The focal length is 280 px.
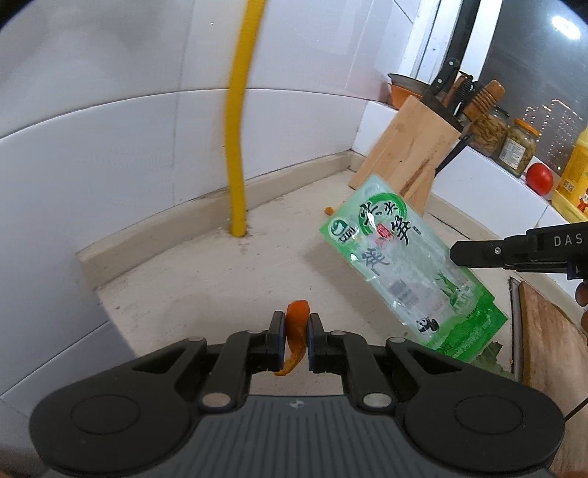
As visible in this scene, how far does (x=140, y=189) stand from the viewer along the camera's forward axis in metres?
0.223

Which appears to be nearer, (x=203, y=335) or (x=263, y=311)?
(x=203, y=335)

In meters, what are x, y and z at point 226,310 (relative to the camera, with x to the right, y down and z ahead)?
(-0.064, 0.051, 0.241)

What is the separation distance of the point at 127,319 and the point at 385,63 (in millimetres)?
633

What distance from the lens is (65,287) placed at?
0.621 feet

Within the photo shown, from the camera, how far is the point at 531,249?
16.5 cm

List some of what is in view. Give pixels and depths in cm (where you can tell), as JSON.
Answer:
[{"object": "yellow pipe", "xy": [235, 147], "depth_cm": 27.1}, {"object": "yellow bottle", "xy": [573, 184]}, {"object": "tomato", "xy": [539, 177]}, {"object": "wooden board", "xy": [551, 353]}, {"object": "beige counter", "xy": [206, 279], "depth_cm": 26.0}, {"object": "green leaf", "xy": [489, 359], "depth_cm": 23.1}]

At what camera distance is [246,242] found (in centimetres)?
31.6

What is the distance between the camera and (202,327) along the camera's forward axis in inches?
8.72

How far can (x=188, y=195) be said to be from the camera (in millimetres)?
280

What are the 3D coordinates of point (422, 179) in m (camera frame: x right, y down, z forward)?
(0.216, -0.129, 0.425)

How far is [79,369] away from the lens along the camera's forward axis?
0.234 meters

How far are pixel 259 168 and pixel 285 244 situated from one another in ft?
0.379

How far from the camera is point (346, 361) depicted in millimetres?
81

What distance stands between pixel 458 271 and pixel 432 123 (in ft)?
0.947

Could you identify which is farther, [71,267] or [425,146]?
[425,146]

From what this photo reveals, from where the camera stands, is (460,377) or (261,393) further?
(261,393)

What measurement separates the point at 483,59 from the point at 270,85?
1.764ft
